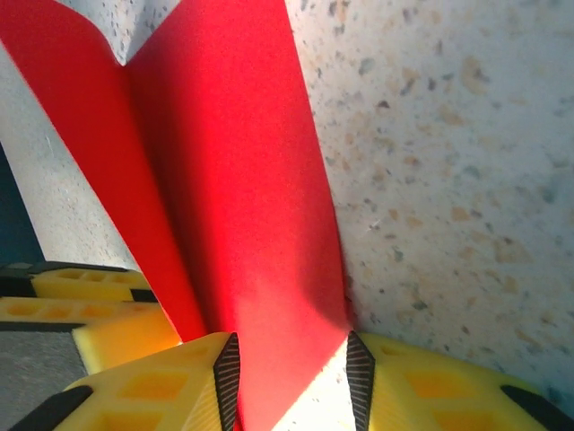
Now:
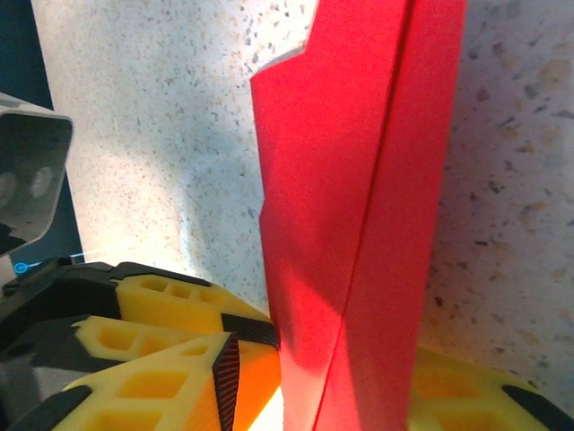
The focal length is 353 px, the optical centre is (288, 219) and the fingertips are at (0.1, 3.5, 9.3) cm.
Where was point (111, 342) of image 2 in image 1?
[20, 311]
